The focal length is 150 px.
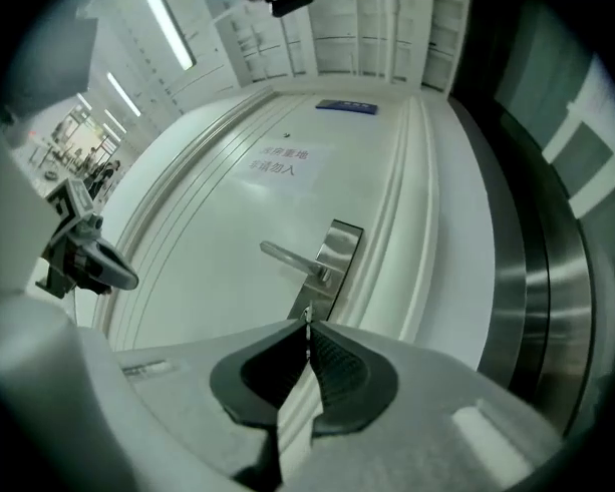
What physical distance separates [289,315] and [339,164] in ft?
1.322

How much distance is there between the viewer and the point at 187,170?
54.9 cm

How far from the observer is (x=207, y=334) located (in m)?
0.279

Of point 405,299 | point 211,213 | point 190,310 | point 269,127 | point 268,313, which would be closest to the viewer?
point 405,299

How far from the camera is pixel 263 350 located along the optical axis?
0.067m

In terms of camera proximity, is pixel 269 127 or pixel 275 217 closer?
pixel 275 217

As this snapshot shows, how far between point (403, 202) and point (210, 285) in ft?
1.546

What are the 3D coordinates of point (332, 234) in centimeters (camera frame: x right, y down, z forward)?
(5.2, -2.3, 31.2)

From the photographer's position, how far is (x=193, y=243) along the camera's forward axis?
38.1 centimetres

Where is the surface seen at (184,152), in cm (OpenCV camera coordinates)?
(-60.9, -45.3, 54.8)

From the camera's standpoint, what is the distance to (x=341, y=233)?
1.014ft

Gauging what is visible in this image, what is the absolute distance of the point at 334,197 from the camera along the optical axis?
35.2 cm

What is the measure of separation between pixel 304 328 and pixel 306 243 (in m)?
0.228

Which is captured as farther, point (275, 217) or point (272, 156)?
point (272, 156)

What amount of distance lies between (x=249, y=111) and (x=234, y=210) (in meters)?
0.762

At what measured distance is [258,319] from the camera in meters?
0.276

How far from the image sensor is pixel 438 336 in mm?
174

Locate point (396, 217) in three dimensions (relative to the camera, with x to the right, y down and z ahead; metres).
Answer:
(0.174, -0.054, 0.266)

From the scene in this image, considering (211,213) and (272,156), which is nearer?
(211,213)

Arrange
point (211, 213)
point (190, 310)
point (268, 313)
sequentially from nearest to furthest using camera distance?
point (268, 313)
point (190, 310)
point (211, 213)

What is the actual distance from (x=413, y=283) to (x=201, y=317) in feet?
1.440

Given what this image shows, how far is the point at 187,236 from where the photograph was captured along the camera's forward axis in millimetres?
397

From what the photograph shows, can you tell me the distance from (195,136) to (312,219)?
0.891 metres
